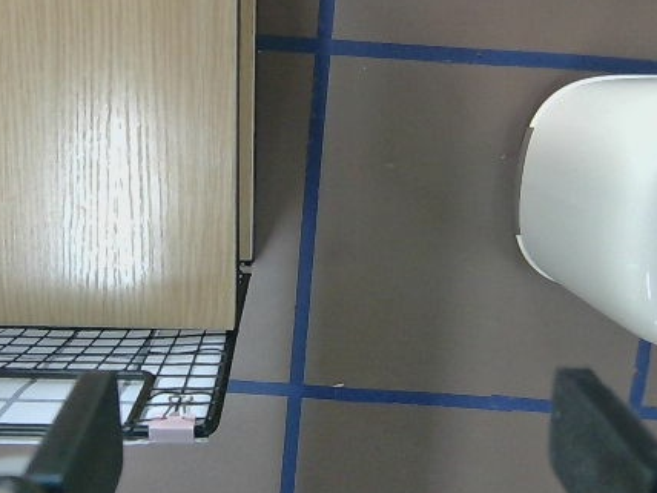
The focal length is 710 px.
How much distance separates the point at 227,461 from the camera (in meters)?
0.50

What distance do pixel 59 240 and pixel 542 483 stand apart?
368 millimetres

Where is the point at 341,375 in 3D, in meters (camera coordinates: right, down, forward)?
(0.009, 0.089, 0.498)

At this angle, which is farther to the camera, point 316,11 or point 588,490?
point 316,11

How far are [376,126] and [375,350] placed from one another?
153 millimetres

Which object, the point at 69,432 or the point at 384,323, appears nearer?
the point at 69,432

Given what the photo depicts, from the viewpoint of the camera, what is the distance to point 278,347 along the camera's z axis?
49.1 centimetres

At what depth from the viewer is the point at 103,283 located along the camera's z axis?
1.421 ft

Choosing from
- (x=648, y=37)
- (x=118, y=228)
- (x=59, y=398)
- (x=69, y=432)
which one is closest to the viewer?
(x=69, y=432)

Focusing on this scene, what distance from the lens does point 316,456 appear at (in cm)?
50.5

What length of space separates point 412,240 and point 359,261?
0.04m

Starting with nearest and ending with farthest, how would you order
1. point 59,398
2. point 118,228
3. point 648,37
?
1. point 59,398
2. point 118,228
3. point 648,37

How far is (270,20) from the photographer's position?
17.83 inches

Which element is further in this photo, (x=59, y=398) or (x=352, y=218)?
(x=352, y=218)

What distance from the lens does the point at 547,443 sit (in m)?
0.51

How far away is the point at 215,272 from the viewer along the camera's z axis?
45.2 cm

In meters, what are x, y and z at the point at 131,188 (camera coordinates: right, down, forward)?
(-0.120, -0.035, 0.424)

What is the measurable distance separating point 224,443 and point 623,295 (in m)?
0.28

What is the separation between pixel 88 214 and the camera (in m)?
0.42

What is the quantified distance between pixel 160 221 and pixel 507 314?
0.796 ft

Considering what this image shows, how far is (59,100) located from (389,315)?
255 mm

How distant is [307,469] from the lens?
50.6 centimetres

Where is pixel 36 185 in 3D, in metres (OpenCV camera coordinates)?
(-0.172, -0.036, 0.407)
